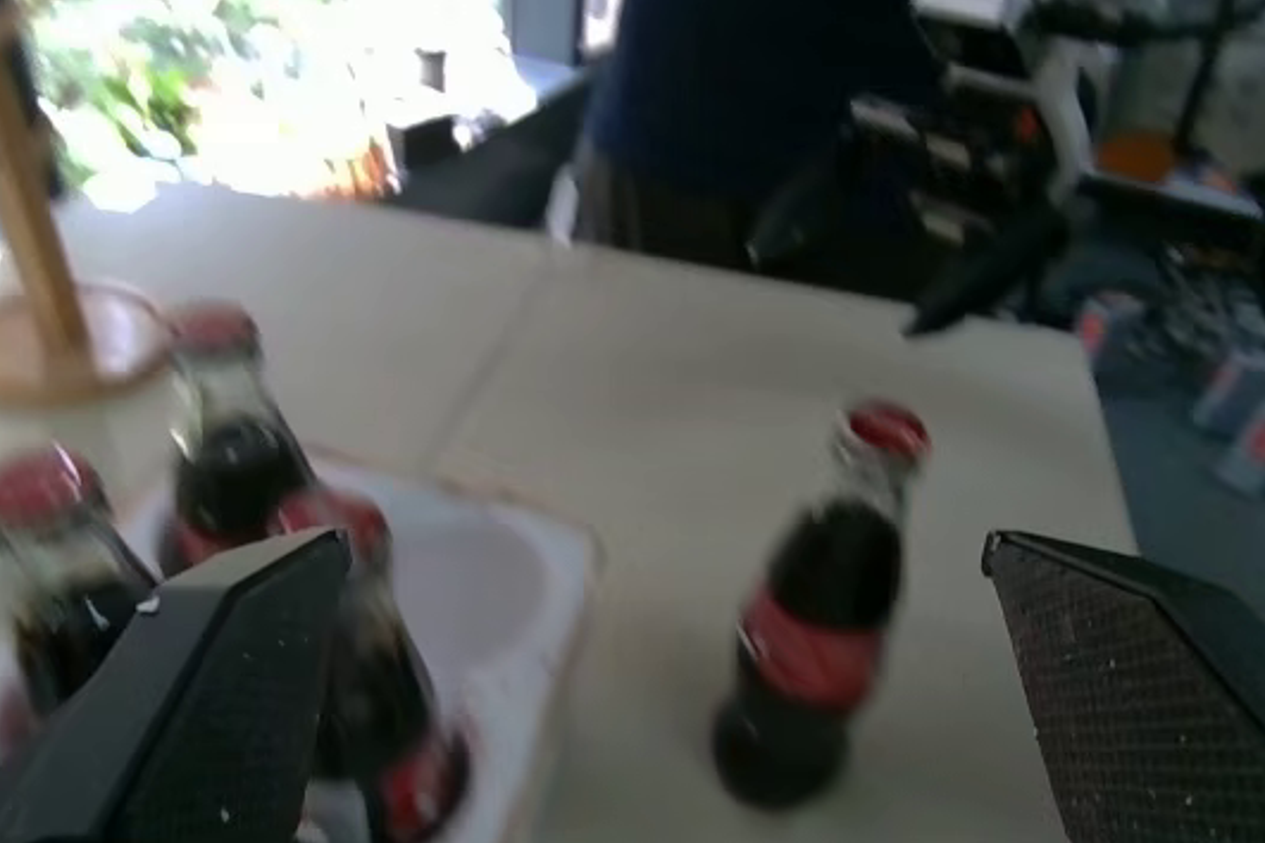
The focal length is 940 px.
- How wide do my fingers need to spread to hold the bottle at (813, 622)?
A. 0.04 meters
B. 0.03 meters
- A
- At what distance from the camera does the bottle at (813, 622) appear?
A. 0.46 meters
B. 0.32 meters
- B
